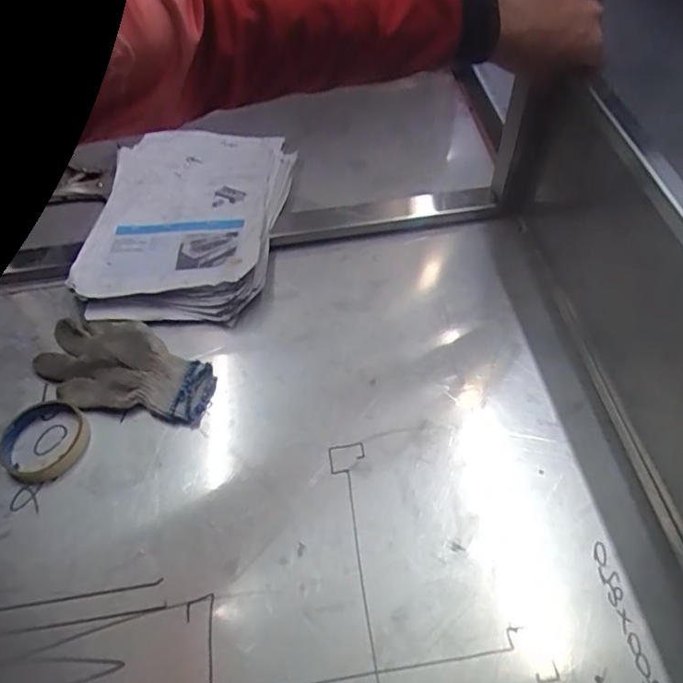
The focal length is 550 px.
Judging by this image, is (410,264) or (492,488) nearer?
(492,488)

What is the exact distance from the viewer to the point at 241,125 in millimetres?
853

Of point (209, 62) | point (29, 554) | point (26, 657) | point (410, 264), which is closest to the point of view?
point (209, 62)

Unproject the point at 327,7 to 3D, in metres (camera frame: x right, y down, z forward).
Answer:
(-0.010, -0.231, 0.382)

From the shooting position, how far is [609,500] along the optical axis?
527 millimetres

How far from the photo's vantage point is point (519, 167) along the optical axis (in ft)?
2.729

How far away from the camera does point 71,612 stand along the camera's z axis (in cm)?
48.5

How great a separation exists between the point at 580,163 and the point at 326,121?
45.0 centimetres

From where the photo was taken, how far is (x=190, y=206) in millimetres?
749

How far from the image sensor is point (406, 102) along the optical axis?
36.26 inches

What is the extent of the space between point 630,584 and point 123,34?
0.566 m

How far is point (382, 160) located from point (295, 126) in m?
0.177

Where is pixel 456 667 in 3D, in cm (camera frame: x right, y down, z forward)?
(9.4, 26.6, 45.1)

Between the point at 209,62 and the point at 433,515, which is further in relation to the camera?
the point at 433,515

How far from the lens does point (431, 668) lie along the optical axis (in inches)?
17.80

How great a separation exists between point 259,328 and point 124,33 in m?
0.385

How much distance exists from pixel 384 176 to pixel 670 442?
49.0cm

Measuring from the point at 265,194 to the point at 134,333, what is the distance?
0.265 meters

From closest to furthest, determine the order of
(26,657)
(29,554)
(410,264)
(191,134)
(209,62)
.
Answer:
1. (209,62)
2. (26,657)
3. (29,554)
4. (410,264)
5. (191,134)

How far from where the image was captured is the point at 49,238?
0.758 metres

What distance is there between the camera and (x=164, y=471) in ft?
1.829

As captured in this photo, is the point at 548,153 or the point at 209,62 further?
the point at 548,153

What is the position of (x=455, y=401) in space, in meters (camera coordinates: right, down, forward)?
(0.123, 0.065, 0.596)
